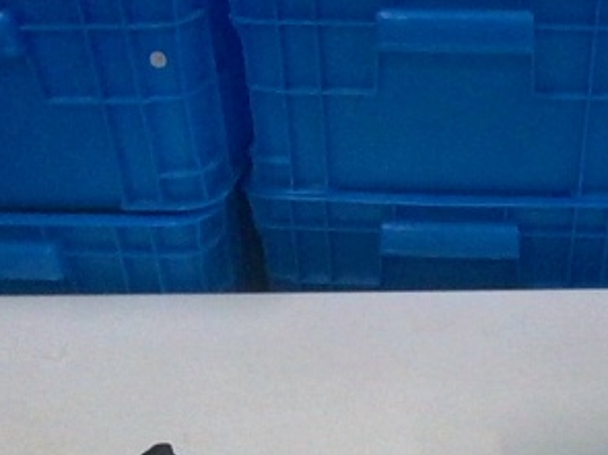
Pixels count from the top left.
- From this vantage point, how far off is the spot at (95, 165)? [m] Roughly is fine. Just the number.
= 0.61
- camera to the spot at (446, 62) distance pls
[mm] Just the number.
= 564
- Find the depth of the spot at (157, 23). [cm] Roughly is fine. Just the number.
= 55
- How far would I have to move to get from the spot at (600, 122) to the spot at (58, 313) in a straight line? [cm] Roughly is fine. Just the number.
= 40
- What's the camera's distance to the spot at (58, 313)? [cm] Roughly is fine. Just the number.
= 61
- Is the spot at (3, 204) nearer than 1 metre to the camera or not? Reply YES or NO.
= YES
